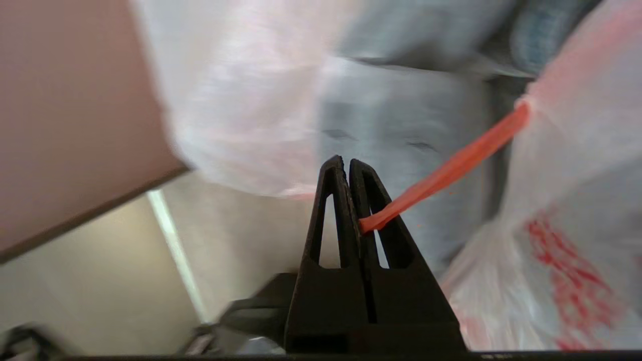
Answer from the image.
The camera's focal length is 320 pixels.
Q1. Give the 3D distance separating the point at (x=297, y=98) and the point at (x=171, y=253). Answer in a sentence.
A1. From the point at (x=297, y=98) to the point at (x=171, y=253) it is 33.6 inches.

Q2. What's the distance to the point at (x=206, y=229) from the camera position? Answer in a sentence.
A2. The camera sees the point at (x=206, y=229) at a depth of 35.4 inches.

Q3. Which is the closer of the two, the point at (x=41, y=120) or the point at (x=171, y=253)? Answer in a sentence.
A3. Weighing the point at (x=41, y=120) against the point at (x=171, y=253) for camera distance, the nearer is the point at (x=41, y=120).

Q4. Depth to the point at (x=9, y=221), please. Answer in a sentence.
A4. The image puts the point at (x=9, y=221) at a depth of 19.2 inches.

